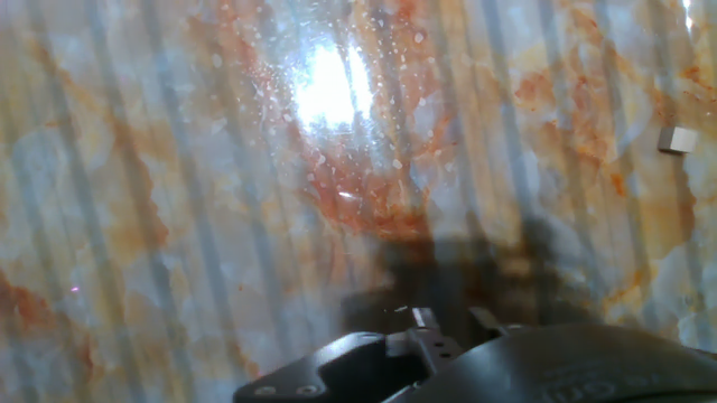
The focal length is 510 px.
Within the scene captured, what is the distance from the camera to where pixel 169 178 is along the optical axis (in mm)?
426

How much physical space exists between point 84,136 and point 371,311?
11.10 inches

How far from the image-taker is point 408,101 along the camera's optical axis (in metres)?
0.424

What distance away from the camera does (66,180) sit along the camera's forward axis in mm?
425

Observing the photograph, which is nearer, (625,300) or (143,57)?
(143,57)

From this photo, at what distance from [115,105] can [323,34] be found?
181mm

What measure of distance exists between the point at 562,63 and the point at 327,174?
21.7 centimetres

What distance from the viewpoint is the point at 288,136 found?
425mm

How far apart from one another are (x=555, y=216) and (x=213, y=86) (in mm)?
308

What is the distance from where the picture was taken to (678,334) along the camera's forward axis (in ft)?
1.477

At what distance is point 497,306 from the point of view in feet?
1.453

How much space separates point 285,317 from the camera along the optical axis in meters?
0.440

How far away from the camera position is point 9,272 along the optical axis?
43.2cm

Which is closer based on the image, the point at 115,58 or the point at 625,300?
the point at 115,58

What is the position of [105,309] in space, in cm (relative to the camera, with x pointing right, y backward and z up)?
(-22.2, -43.6, -9.1)

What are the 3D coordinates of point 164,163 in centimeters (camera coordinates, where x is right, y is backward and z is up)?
(-16.9, -42.5, 3.3)

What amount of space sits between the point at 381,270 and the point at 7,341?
1.080 feet

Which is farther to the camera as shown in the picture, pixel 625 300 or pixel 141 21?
pixel 625 300

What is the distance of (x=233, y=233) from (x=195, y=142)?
0.082 meters

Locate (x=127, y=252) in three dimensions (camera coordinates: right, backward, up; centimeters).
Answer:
(-20.2, -43.2, -4.1)

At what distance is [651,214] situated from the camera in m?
0.438
